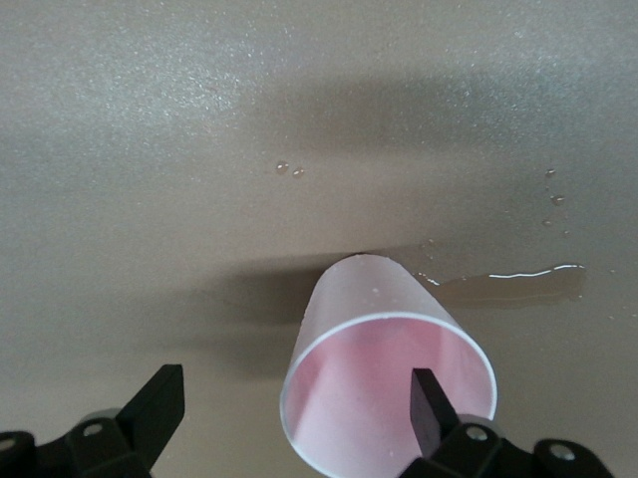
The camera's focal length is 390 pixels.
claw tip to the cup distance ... 18 millimetres.
